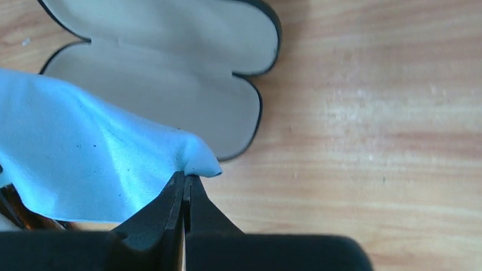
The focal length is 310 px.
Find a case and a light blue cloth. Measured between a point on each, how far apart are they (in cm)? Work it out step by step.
Case: at (180, 34), depth ≈ 20.0 cm
Light blue cloth: at (89, 158), depth ≈ 15.2 cm
Offset across the image ≈ 8.9 cm
Depth offset = 20.0 − 15.2 = 4.8 cm
Total distance = √(offset across the image² + depth offset²) = √(8.9² + 4.8²) = 10.1 cm
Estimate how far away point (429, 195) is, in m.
0.195
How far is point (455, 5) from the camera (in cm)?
15.9
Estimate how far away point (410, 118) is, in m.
0.183
